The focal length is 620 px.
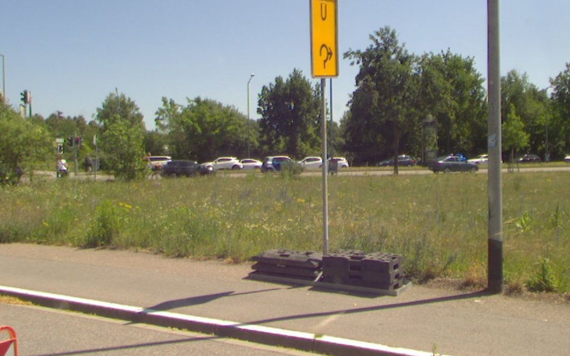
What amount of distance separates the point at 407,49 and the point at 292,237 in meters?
39.4

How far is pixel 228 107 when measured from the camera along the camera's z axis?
224 feet

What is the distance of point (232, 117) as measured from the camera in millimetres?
68456

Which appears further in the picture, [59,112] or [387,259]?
[59,112]

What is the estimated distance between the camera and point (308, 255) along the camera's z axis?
24.0ft

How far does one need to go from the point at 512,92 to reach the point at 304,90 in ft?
90.7

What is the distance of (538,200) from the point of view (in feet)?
63.5

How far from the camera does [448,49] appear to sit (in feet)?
241

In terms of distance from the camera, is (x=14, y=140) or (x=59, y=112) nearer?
(x=14, y=140)

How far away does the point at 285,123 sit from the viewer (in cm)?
6863

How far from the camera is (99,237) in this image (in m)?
9.99

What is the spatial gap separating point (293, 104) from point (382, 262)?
6502 cm

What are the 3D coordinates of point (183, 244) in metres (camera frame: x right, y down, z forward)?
(-1.46, 0.92, 8.99)

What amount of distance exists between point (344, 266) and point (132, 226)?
4961 mm

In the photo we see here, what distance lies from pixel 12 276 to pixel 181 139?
65.3 m

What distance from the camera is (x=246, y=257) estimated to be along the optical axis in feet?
27.6

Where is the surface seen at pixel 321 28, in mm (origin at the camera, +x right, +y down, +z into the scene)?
(409, -1616, 6908)

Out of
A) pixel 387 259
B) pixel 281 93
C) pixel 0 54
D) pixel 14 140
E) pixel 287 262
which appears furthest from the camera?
pixel 281 93

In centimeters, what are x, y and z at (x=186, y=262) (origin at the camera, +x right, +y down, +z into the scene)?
(-135, 111, 848)

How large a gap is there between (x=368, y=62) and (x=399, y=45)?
258cm

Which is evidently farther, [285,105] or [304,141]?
[304,141]

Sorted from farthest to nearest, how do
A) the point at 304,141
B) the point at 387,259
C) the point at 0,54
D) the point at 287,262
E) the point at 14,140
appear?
the point at 304,141
the point at 0,54
the point at 14,140
the point at 287,262
the point at 387,259

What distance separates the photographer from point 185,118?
214ft
